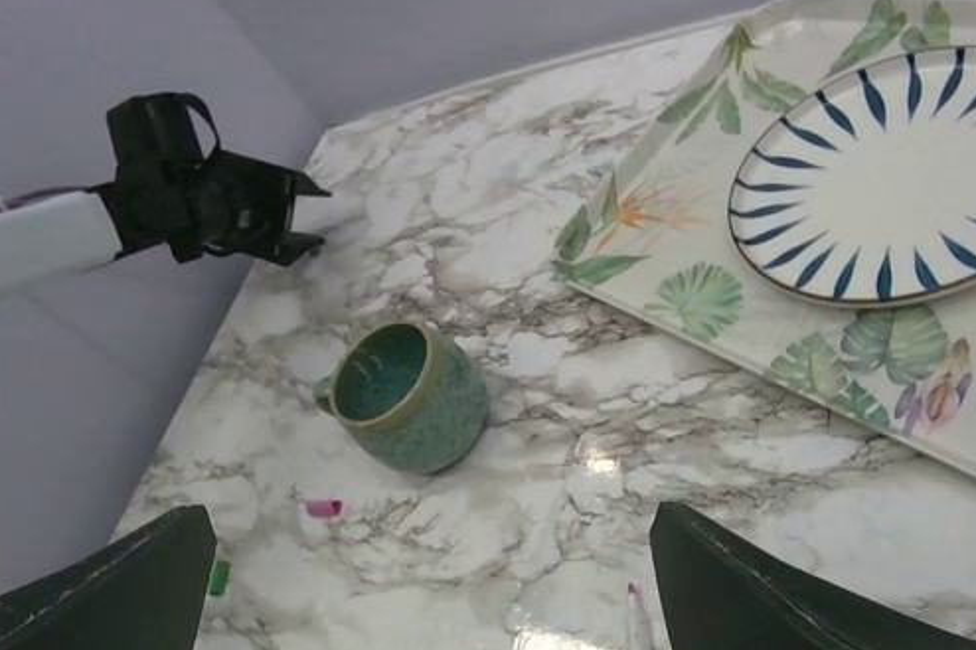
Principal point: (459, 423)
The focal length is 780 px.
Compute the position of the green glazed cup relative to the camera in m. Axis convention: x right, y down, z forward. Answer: (-0.028, -0.022, 0.529)
